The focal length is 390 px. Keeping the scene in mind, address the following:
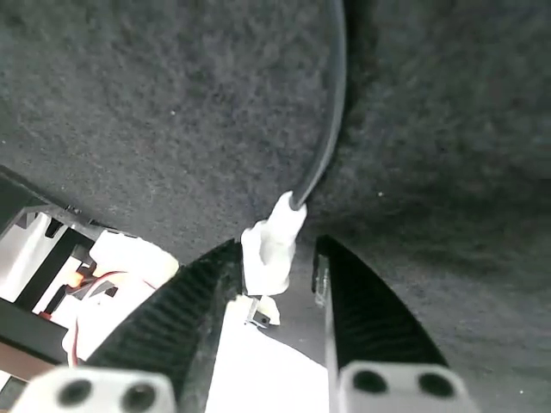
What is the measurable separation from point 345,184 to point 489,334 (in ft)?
0.294

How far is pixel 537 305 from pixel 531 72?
0.083m

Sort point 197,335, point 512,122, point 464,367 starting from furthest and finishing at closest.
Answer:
point 464,367 → point 197,335 → point 512,122

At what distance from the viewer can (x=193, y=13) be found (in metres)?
0.074

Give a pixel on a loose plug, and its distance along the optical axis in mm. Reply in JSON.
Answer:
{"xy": [266, 259], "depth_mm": 122}

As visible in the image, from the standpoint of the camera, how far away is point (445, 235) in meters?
0.102

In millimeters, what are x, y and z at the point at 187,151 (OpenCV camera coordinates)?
(-25, -15, 117)

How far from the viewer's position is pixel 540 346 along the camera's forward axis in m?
0.134

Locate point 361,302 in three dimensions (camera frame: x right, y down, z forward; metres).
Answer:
(0.023, 0.026, 0.099)

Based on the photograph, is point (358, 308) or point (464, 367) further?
point (464, 367)

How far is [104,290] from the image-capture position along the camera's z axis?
243 mm

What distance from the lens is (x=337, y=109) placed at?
0.078 meters

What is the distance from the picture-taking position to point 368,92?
0.240 ft

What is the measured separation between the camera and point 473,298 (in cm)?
12.5

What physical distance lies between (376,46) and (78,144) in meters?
0.118

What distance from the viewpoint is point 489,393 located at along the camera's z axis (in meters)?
0.201

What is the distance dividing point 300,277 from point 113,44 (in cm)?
11.9

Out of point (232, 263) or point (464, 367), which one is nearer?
point (232, 263)
